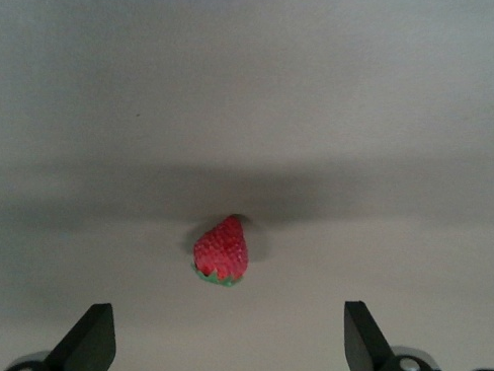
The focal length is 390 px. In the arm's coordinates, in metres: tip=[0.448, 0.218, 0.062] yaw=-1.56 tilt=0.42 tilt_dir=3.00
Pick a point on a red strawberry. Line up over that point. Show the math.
Red strawberry: pixel (220, 250)
Spot straight below the gripper: (243, 209)
Gap right in the image: about -0.011 m
Gap up in the image: about -0.013 m
Image right, in the arm's axes = (cos(yaw), sin(yaw)) = (cos(-1.56), sin(-1.56)) = (0.011, -1.000)
Image up, in the arm's axes = (-sin(yaw), cos(yaw)) = (1.000, 0.011)
Move = gap right * image right + gap up * image up = -0.011 * (0.011, -1.000) + (-0.013) * (1.000, 0.011) = (-0.013, 0.011) m
Target = tip + move = (0.448, 0.218) + (-0.013, 0.011) = (0.435, 0.229) m
Distance to move = sqrt((-0.013)^2 + 0.011^2) = 0.017 m
Lined up to begin with (within 0.02 m)? 0.017 < 0.02, so yes
